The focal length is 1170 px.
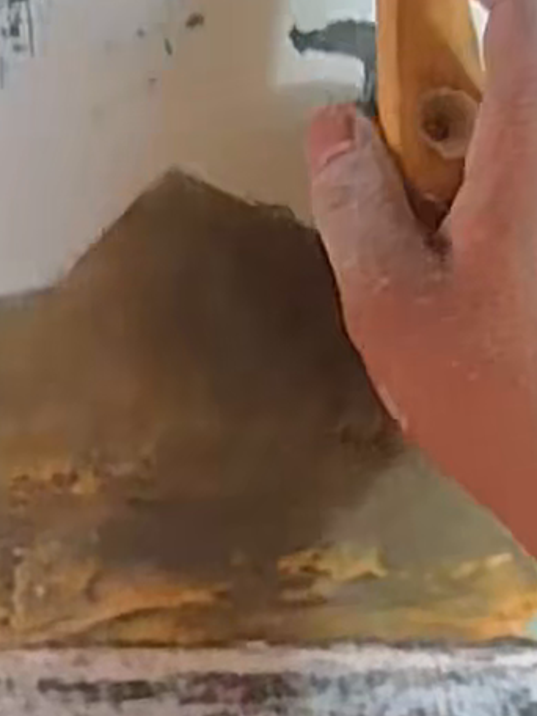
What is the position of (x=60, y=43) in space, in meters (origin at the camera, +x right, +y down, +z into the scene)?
(-0.057, -0.087, 0.313)

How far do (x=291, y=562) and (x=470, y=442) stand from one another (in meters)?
0.10

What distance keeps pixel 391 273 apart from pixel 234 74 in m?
0.09

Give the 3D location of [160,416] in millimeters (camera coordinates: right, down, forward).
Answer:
(-31, 17, 336)

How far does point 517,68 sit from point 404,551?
15.7cm

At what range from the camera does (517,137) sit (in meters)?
0.27

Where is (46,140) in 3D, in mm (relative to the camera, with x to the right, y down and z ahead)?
(-61, -60, 317)

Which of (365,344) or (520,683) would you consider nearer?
(365,344)

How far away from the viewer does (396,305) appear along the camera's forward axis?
0.28 meters

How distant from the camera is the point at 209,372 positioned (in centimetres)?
33.7

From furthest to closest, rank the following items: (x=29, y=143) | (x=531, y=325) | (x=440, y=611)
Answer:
(x=440, y=611), (x=29, y=143), (x=531, y=325)

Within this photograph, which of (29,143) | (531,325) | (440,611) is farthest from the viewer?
(440,611)

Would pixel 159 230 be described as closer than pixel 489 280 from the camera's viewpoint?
No

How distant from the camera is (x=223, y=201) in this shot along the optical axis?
0.33 m

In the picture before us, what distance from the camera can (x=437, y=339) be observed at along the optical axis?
272mm

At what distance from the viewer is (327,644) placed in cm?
36.2

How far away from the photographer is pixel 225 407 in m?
0.34

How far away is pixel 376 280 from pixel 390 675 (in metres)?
0.15

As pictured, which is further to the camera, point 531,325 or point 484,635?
point 484,635

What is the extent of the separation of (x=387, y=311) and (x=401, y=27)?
73 millimetres

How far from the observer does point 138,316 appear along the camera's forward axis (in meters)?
0.33

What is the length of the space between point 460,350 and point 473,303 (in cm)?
1.1

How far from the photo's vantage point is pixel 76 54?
0.32 m
